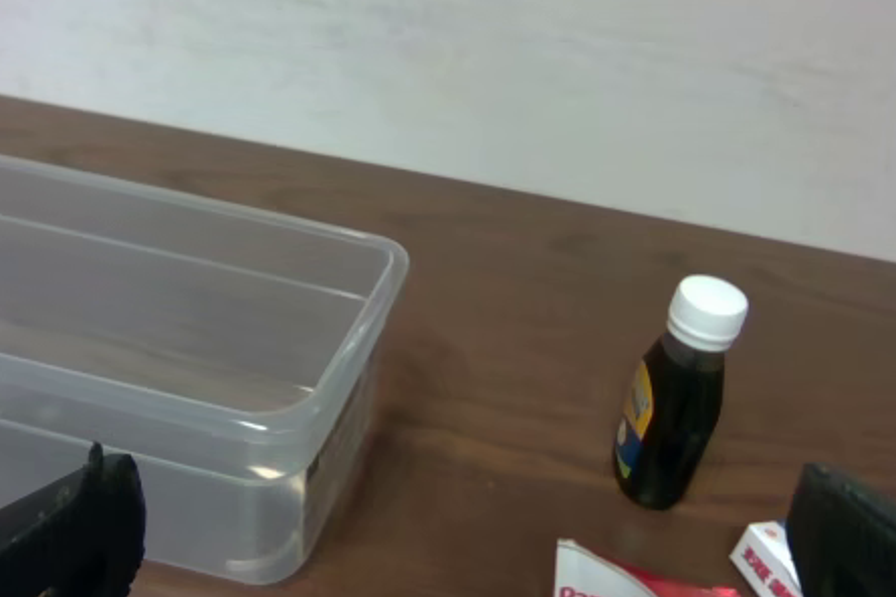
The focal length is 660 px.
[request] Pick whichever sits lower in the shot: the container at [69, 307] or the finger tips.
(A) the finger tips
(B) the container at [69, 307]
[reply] A
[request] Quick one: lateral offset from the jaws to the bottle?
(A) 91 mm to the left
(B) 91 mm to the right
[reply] B
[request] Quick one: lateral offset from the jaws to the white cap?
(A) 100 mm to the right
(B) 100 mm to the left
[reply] A
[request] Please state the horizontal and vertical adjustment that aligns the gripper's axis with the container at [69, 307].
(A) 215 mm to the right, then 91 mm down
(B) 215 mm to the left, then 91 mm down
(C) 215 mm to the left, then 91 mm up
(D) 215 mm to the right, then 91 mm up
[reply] B
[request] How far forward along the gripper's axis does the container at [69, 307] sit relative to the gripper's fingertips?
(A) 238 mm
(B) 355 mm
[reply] A
